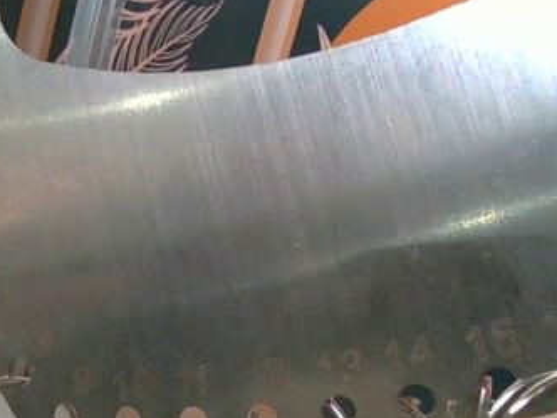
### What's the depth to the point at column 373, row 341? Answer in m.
0.085 metres

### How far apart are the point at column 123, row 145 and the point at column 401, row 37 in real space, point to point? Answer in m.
0.038 metres

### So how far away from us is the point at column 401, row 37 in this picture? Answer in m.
0.085 metres

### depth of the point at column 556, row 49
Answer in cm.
8.1 centimetres

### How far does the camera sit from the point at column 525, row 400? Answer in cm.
7.9 centimetres

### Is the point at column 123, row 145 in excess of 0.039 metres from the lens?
yes

